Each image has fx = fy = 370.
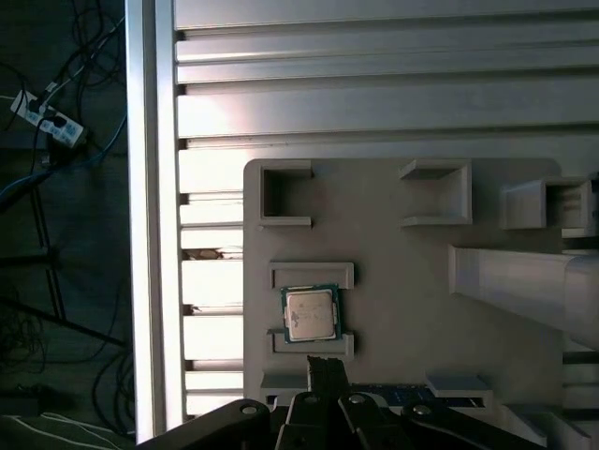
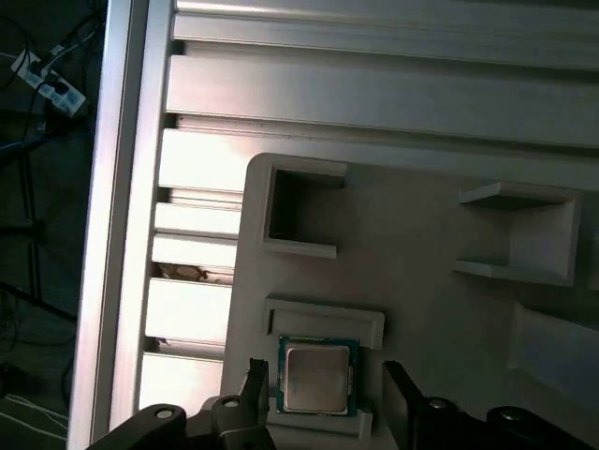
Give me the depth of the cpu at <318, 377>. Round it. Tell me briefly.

Close to 0.17 meters.

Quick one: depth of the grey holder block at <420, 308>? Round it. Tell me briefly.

It's 0.18 meters away.

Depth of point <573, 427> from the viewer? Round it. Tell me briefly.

Point <573, 427> sits about 0.18 meters away.

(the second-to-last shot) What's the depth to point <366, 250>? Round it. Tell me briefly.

Approximately 0.25 meters.

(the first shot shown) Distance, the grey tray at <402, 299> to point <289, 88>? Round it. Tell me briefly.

I get 0.17 meters.

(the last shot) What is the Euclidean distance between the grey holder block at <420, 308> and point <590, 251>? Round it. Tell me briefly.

roughly 0.09 meters

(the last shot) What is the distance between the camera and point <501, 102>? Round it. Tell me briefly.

It's roughly 0.19 meters from the lens.

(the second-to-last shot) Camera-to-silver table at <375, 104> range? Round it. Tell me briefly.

0.26 meters or so.

